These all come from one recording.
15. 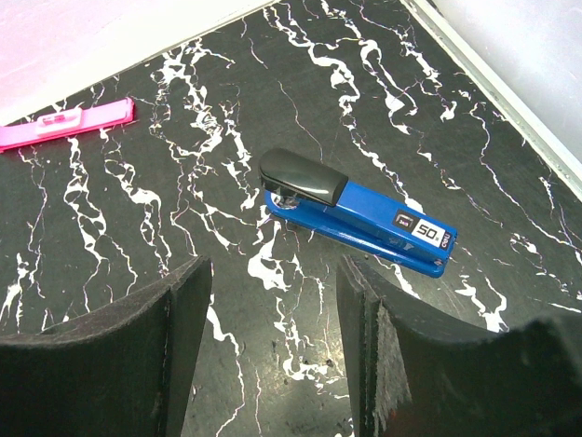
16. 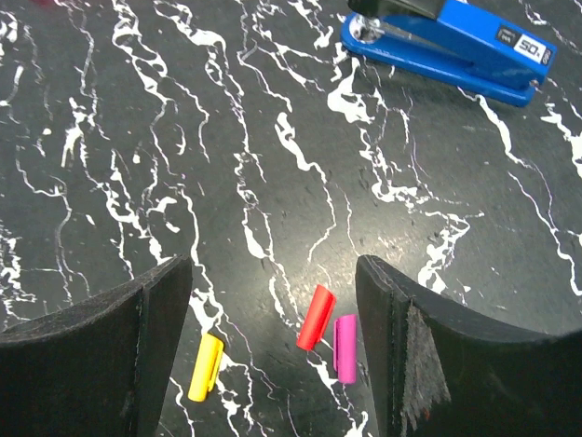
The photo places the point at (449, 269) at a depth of 24.4cm.
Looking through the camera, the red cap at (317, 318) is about 23.7cm away.
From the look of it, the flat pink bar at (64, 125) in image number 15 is 38.1cm from the camera.
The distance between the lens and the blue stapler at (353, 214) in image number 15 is 24.8cm.
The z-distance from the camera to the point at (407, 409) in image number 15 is 6.6cm.
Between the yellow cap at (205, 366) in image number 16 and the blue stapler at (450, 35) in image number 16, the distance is 27.3cm.
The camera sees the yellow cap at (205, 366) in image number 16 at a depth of 23.8cm.
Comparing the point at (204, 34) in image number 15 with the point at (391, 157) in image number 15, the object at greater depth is the point at (204, 34) in image number 15.
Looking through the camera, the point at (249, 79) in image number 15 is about 37.5cm away.
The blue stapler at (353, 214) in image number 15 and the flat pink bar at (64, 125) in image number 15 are 32.3cm apart.
